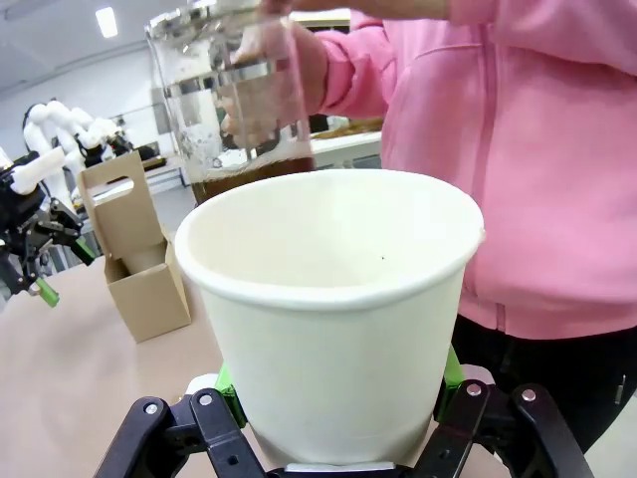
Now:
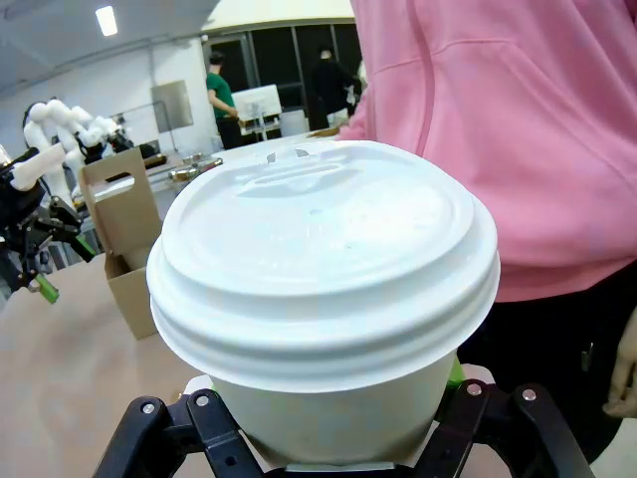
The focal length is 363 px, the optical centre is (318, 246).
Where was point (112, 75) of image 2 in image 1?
[113, 76]
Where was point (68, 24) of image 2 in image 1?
[68, 25]
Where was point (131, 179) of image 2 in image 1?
[130, 183]
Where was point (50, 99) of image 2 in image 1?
[50, 100]
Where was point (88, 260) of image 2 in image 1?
[87, 263]
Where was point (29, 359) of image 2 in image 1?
[30, 362]
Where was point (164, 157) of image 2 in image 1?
[164, 159]
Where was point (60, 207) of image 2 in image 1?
[60, 211]
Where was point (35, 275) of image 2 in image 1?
[35, 278]
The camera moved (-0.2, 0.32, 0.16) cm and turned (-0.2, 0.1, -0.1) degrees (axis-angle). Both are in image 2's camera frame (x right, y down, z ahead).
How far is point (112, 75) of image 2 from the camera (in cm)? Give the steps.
Match in image 1: (113, 76)
Lens distortion: too large to triangulate
Depth by eye ≈ 486.8 cm
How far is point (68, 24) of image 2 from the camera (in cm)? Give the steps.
Match in image 1: (68, 25)
Lens distortion: too large to triangulate
Depth by eye ≈ 327.6 cm
